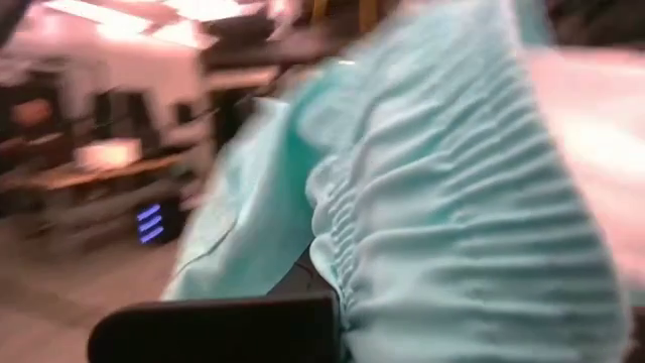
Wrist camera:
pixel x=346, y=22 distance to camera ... 14 ft
